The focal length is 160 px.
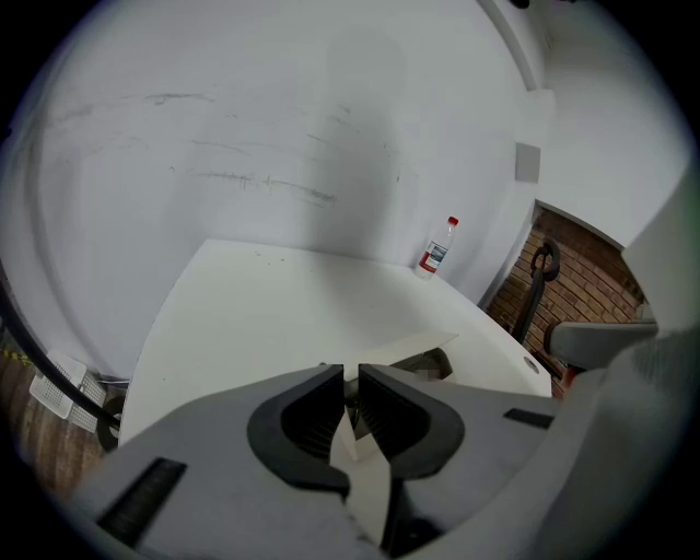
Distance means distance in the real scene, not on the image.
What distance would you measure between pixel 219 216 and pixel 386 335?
416 mm

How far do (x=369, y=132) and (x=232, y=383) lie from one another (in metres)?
0.524

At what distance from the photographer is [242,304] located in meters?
0.205

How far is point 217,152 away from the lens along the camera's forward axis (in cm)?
22.5

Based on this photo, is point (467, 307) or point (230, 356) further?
point (467, 307)

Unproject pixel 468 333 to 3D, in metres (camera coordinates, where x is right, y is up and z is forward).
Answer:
(0.296, -0.136, 0.349)

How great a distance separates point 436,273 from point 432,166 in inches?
19.72

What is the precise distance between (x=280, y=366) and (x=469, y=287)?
46.00 inches

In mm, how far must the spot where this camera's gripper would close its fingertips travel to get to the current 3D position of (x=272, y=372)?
105

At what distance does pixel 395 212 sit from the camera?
0.482 meters

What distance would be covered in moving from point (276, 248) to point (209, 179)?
0.699 feet

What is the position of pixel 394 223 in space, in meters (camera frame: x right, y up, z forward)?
(0.142, 0.176, 0.502)

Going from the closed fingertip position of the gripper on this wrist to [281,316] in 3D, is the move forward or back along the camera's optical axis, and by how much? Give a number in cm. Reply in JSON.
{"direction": "forward", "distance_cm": 10.6}

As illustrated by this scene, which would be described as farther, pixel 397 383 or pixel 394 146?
pixel 394 146

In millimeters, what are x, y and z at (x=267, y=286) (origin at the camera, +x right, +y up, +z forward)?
(-136, -12, 255)

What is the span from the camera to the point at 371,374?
0.295 feet

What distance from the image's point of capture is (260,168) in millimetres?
283

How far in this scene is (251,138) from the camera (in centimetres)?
24.0

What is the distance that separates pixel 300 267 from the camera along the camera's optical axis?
34.1 cm

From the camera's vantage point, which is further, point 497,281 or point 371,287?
point 497,281

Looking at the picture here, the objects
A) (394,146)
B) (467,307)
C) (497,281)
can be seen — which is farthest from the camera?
(497,281)

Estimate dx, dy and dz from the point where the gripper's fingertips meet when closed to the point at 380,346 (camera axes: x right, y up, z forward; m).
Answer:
(0.037, -0.048, 0.124)

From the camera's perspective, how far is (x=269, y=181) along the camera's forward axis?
30.4cm

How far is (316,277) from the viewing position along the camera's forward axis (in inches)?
13.10

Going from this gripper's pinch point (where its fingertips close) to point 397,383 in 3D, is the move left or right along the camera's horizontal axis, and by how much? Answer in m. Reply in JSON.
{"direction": "right", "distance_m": 0.017}

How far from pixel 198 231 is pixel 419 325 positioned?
0.518 m

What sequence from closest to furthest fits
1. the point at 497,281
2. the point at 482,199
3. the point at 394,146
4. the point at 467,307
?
the point at 394,146 → the point at 467,307 → the point at 482,199 → the point at 497,281
